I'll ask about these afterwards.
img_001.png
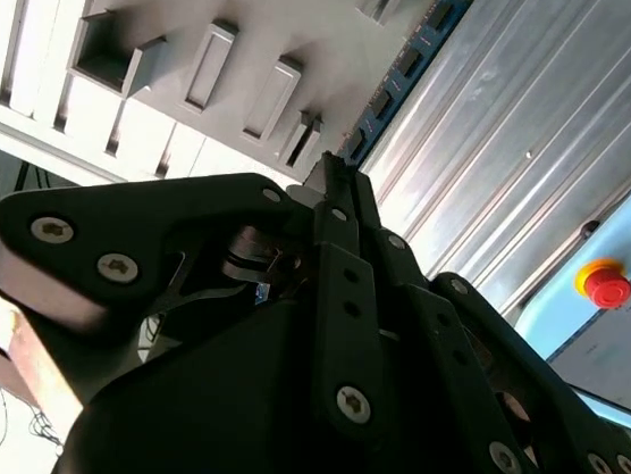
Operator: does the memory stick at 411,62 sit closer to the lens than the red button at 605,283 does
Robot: Yes.
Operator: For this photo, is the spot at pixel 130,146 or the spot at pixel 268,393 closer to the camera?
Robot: I'd say the spot at pixel 268,393.
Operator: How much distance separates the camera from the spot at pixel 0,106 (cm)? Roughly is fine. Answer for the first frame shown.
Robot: Looks like 32 centimeters.
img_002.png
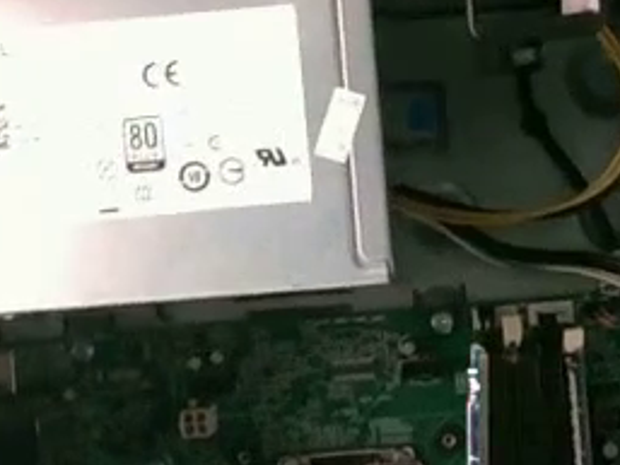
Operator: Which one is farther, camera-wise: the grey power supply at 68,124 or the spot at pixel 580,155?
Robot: The farther one is the spot at pixel 580,155.
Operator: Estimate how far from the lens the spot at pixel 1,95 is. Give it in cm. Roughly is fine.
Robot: 22 centimeters or so.
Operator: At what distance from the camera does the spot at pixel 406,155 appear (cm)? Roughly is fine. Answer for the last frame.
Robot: Its depth is about 36 centimeters.
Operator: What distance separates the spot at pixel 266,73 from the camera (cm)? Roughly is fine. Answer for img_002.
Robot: Approximately 21 centimeters.
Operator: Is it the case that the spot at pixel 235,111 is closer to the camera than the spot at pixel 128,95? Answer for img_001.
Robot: No.
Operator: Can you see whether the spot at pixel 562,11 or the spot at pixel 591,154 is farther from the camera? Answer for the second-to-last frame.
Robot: I think the spot at pixel 591,154.
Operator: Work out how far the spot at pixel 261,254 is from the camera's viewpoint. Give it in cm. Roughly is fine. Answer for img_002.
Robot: Looks like 21 centimeters.
